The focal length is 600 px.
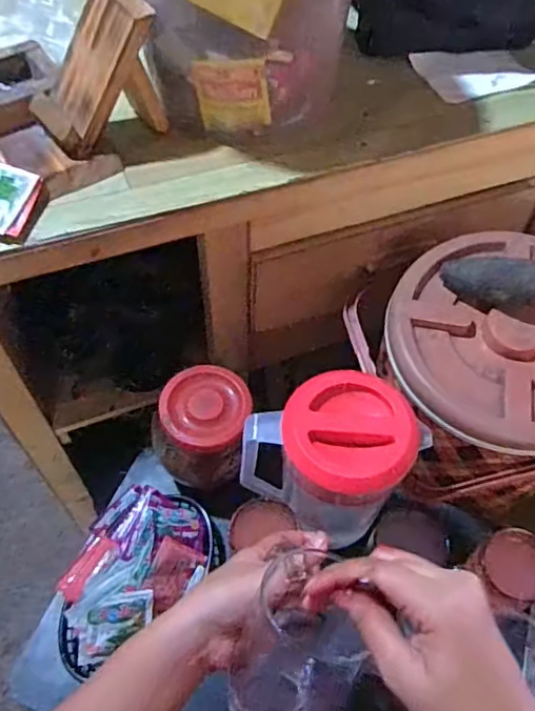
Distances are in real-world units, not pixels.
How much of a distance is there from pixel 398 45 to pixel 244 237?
33.0cm

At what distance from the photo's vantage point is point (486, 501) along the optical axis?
2.368ft

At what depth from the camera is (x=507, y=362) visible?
2.108 ft

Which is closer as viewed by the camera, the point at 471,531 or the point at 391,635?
the point at 391,635

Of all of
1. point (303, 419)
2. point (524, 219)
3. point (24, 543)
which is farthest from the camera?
point (24, 543)

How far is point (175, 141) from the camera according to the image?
71.7 cm

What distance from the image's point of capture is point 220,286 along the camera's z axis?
28.70 inches

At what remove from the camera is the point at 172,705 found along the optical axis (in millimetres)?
381

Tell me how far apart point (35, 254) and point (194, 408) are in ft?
0.76

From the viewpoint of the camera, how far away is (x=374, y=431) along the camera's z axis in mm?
552

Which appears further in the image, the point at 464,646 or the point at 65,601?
the point at 65,601

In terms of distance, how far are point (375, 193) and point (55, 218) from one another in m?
0.36

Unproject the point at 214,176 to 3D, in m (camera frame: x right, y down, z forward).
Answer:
(-0.055, -0.188, 0.647)

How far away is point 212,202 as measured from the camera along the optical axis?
0.63m

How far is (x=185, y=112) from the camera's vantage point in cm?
70.4

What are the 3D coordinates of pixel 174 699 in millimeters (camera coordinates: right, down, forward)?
(-61, 226, 382)

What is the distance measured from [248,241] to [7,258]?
0.25 metres

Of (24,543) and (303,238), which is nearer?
(303,238)

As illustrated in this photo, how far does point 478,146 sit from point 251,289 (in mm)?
315

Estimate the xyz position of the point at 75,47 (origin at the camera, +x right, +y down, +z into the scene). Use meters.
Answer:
(-0.190, -0.304, 0.618)

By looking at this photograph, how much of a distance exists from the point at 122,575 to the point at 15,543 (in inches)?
37.85

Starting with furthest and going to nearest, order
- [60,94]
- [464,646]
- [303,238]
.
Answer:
[303,238], [60,94], [464,646]

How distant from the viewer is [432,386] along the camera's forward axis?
617mm
